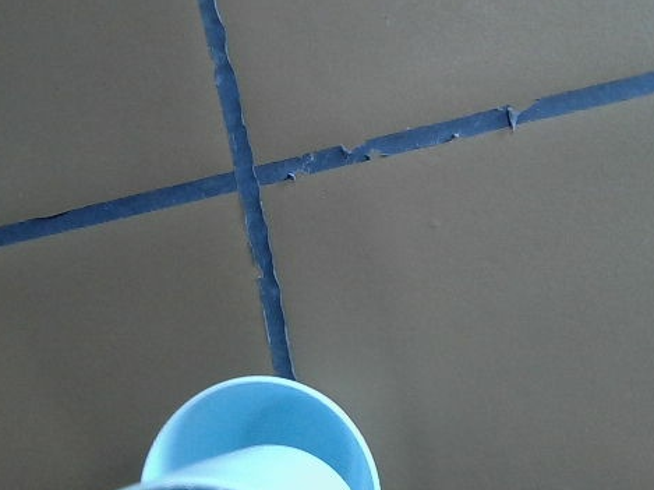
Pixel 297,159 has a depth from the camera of 30.2 centimetres.
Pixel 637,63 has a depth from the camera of 29.6 centimetres.
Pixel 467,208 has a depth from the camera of 29.3 centimetres.
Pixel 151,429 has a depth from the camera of 29.2 centimetres.
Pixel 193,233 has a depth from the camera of 30.2 centimetres.
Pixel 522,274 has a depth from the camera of 28.8 centimetres.
